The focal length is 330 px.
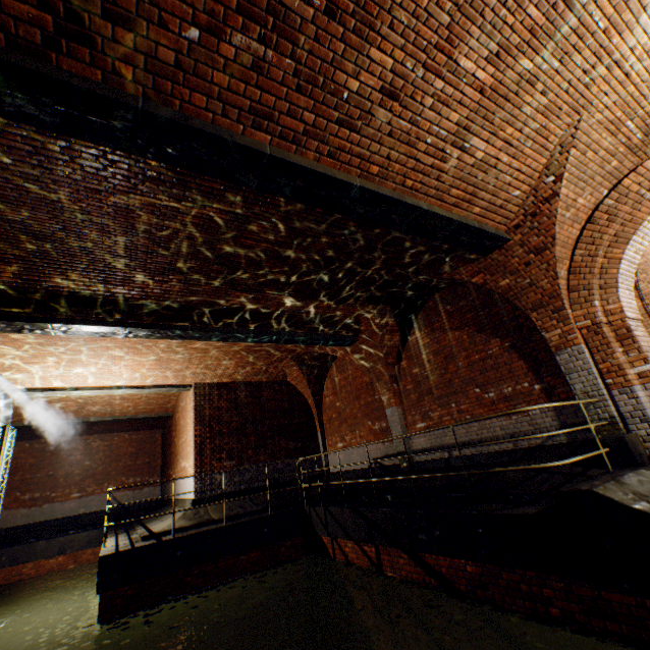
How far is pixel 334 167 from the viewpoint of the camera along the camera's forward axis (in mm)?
4134

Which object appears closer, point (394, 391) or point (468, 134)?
point (468, 134)

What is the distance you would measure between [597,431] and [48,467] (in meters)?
22.0

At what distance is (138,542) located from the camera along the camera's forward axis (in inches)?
317

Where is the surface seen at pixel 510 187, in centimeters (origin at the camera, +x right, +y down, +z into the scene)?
(298, -219, 523)

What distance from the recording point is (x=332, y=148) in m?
3.93

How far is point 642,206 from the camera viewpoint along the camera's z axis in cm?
538

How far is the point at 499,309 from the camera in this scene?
7.32 meters

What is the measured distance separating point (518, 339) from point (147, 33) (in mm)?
7525

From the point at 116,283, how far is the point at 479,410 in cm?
808

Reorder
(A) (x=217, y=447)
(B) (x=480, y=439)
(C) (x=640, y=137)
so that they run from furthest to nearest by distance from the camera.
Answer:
(A) (x=217, y=447) > (B) (x=480, y=439) > (C) (x=640, y=137)

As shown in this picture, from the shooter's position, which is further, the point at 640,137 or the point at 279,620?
the point at 279,620

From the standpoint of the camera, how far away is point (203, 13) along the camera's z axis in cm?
272

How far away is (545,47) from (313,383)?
11.5 metres

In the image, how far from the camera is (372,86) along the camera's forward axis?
138 inches

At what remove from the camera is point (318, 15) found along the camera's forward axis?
9.56ft

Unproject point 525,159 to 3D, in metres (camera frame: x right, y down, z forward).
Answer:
(2.97, -2.45, 4.84)

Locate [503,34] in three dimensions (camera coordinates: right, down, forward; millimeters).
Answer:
(1837, -2987, 3351)

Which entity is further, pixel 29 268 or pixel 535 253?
pixel 535 253

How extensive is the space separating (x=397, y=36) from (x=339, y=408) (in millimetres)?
11062

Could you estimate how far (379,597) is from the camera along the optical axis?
268 inches

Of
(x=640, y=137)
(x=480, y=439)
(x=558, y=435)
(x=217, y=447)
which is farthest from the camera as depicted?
(x=217, y=447)

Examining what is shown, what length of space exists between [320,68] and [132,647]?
10724mm
